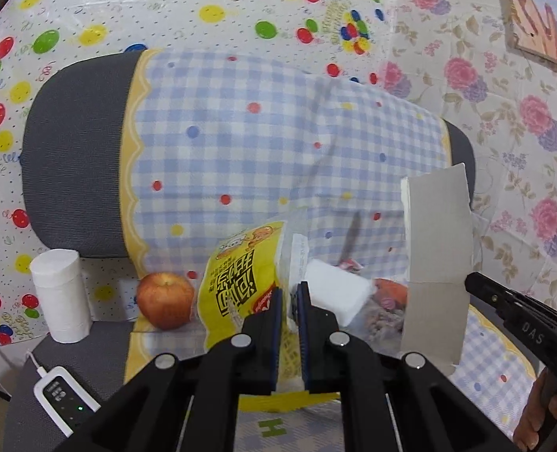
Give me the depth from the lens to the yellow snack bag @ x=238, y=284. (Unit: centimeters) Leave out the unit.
15

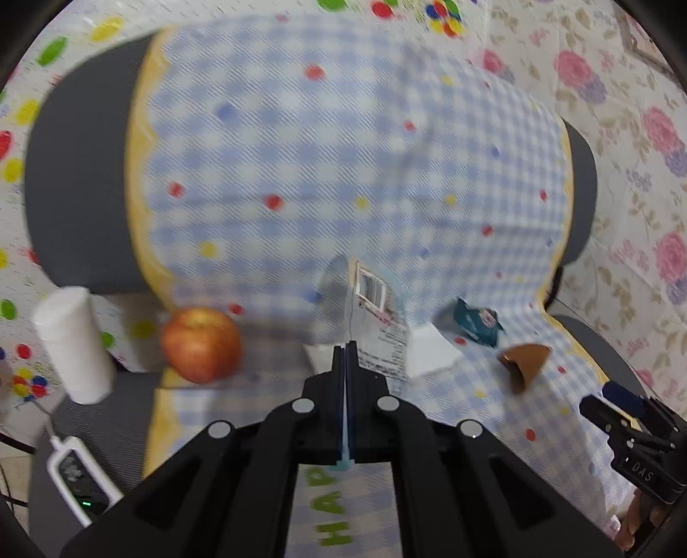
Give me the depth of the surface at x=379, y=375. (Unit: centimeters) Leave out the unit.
10

